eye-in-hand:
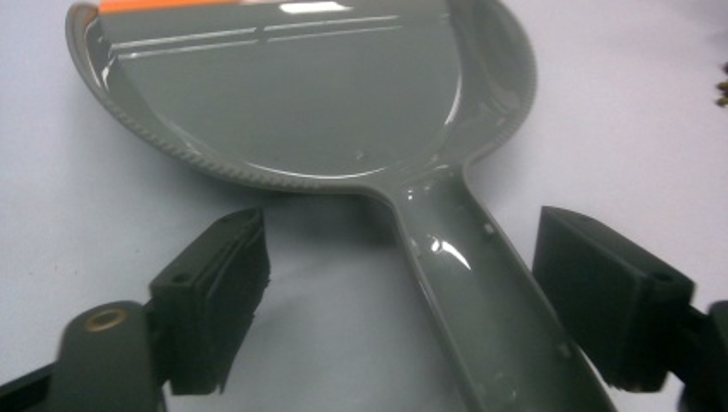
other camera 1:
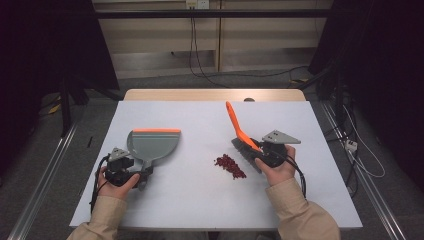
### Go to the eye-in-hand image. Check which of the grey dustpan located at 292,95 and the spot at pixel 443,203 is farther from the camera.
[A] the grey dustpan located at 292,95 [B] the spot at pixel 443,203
[A]

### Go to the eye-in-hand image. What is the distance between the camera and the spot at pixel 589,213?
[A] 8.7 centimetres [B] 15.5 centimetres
[B]

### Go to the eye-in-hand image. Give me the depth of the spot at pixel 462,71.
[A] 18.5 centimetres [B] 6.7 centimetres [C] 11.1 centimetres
[A]

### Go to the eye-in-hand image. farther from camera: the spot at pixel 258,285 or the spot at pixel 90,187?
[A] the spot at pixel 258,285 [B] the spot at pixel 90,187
[B]

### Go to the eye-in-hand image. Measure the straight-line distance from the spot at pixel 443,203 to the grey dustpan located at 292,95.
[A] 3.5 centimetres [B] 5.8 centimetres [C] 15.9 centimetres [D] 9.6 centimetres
[D]

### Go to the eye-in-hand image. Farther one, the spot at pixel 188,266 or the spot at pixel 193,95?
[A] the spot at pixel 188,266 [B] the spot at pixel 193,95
[B]

